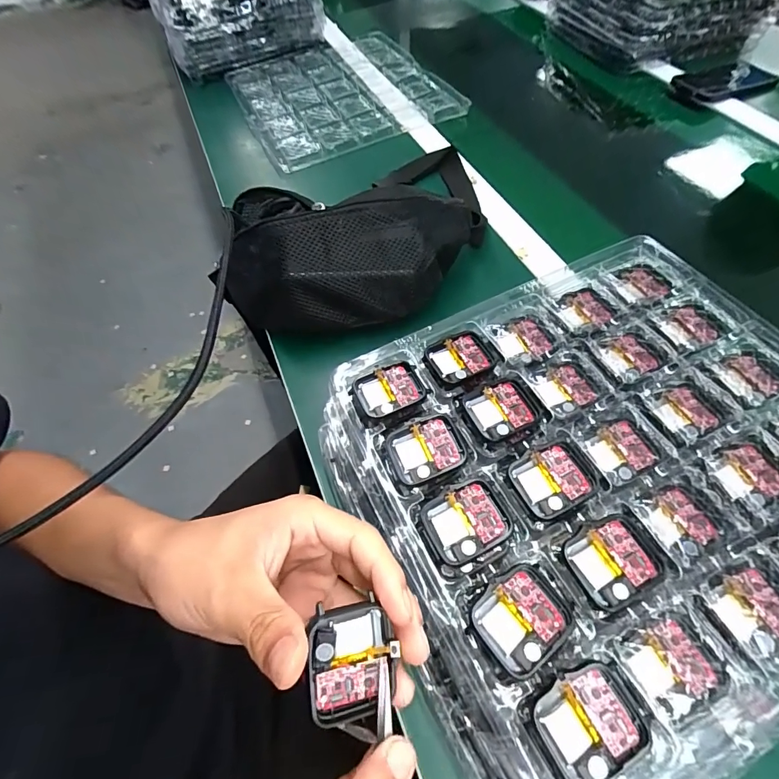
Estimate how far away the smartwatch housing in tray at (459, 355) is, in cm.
29.9
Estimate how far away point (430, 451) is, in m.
0.252
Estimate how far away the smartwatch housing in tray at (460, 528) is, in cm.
23.4
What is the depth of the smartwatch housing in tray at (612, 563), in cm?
22.0
